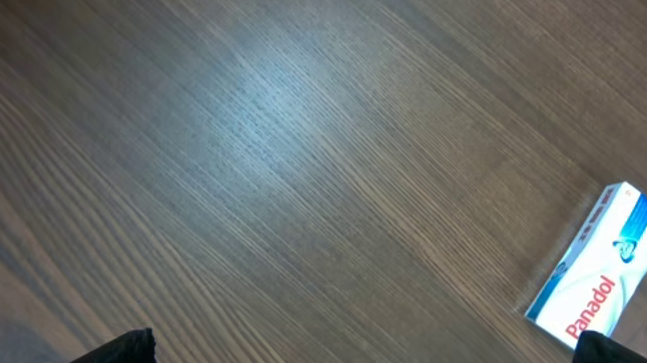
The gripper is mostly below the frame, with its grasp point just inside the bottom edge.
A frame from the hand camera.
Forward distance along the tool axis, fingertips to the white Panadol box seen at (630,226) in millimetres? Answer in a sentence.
The forward offset of the white Panadol box from the gripper's fingertips along the gripper's axis is 191 mm.
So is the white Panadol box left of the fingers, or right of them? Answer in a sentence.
Measured against the claw, the white Panadol box lies right.
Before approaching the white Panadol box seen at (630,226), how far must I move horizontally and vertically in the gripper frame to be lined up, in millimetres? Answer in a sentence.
The sideways and vertical offset from the gripper's axis to the white Panadol box seen at (630,226) is 185 mm to the right and 77 mm down.
